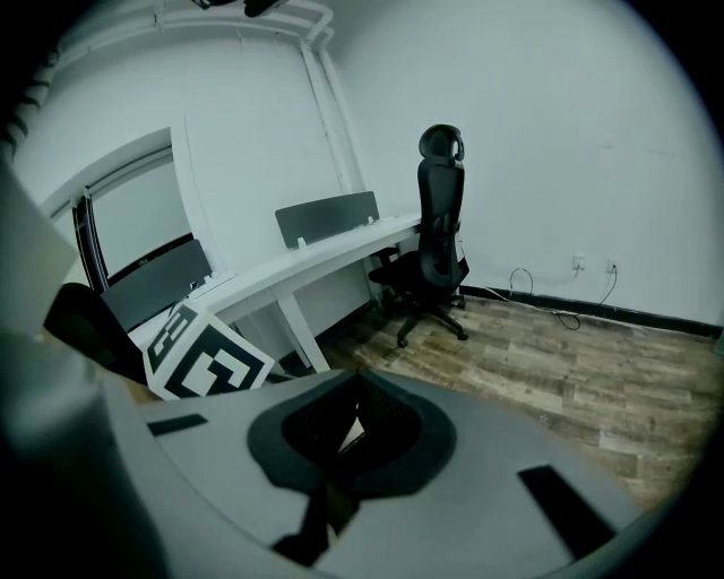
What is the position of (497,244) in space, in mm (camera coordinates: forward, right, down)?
(1005, 965, -292)

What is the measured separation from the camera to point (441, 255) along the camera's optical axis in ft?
2.83

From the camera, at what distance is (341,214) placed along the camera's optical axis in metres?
1.13

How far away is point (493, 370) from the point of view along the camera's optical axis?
698mm

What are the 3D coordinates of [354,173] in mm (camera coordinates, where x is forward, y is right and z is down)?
(1266, -47, -930)

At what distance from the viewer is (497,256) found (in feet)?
3.40

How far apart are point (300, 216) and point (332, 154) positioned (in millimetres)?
652

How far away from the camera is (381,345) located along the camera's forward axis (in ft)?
3.74

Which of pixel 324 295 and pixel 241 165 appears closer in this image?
pixel 241 165

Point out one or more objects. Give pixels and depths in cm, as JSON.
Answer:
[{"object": "chair", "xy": [432, 232], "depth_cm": 76.7}]

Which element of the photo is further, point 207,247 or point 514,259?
point 514,259

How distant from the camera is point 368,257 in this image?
4.567 ft

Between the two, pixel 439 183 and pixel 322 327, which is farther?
pixel 322 327

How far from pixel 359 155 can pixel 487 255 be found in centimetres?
128.0

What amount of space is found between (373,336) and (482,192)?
1277 millimetres

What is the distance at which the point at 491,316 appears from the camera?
1.04 meters

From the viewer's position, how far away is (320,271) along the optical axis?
1.711 ft

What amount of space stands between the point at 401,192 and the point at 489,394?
4.771ft
